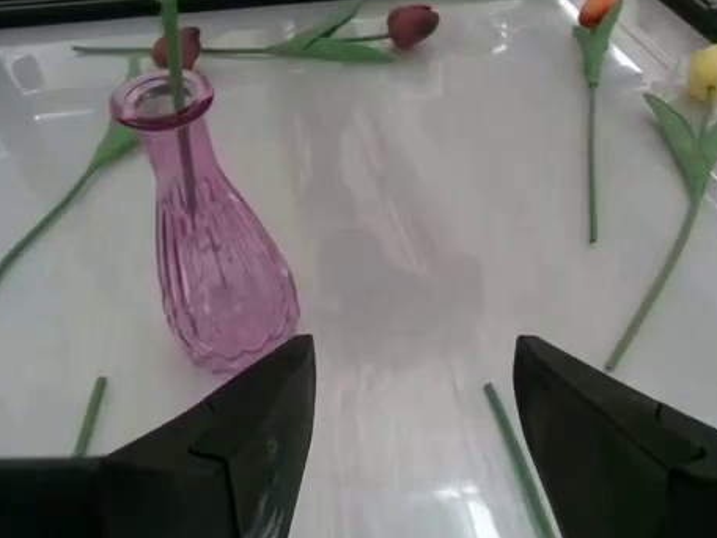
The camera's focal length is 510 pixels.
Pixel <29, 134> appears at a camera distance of 0.409 meters.
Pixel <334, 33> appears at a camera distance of 0.506 meters.
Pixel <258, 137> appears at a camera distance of 0.403 meters.
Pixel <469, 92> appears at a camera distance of 0.441 meters.
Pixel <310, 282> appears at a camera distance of 0.312 meters.
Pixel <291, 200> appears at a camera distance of 0.358 meters.
